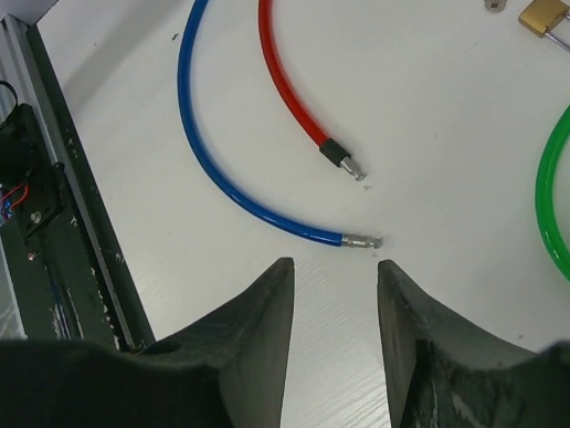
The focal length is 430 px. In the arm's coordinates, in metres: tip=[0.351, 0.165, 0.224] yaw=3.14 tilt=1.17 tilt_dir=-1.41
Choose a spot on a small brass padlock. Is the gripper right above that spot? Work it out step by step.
Small brass padlock: pixel (546, 12)
Spot straight below the gripper: (438, 307)
Error right in the image: about 0.107 m
Error up in the image: about 0.231 m
Image right, in the arm's axes = (cos(yaw), sin(yaw)) = (cos(3.14), sin(3.14)) = (-1.000, 0.002)
Image up, in the arm's axes = (-sin(yaw), cos(yaw)) = (-0.002, -1.000)
Move = error right * image right + error up * image up = 0.107 * (-1.000, 0.002) + 0.231 * (-0.002, -1.000) = (-0.107, -0.231) m
New position = tip + move = (0.351, 0.165) + (-0.107, -0.231) = (0.244, -0.066) m
Length of the move = sqrt((-0.107)^2 + (-0.231)^2) = 0.255 m
Lined up (within 0.02 m)? 0.255 >= 0.02, so no
